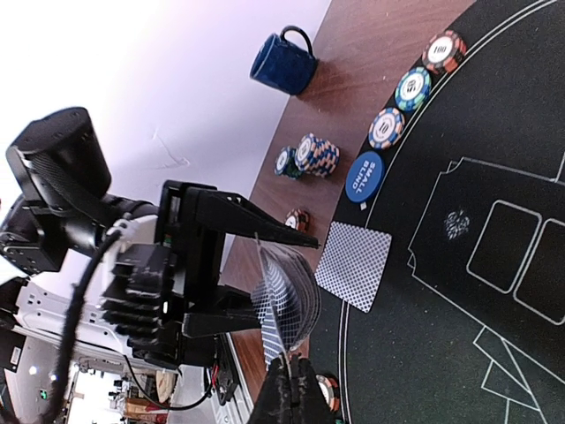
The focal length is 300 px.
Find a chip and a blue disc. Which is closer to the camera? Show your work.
Chip: at (446, 49), depth ≈ 19.3 cm
Blue disc: at (365, 176), depth ≈ 25.9 cm
Compare the depths: 19.3 < 25.9
Closer to the camera: chip
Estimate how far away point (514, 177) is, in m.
0.137
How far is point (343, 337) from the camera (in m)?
0.226
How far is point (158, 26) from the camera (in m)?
0.463
